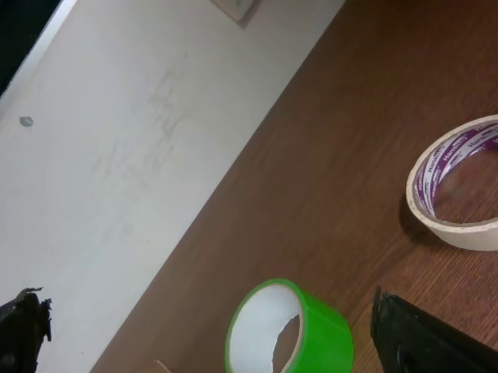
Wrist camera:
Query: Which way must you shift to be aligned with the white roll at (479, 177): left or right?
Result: Going by the photo, right.
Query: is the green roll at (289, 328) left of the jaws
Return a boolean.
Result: False
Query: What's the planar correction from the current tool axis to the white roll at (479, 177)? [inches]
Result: The gripper should go 7.5 inches to the right and 0.9 inches down.
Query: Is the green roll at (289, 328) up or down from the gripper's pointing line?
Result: For pointing at the green roll at (289, 328), the required vertical shift in the gripper frame is down.
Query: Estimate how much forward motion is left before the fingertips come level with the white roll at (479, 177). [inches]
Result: 5.9 inches more.
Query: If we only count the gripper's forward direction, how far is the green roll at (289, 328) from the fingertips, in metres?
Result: Approx. 0.154 metres.
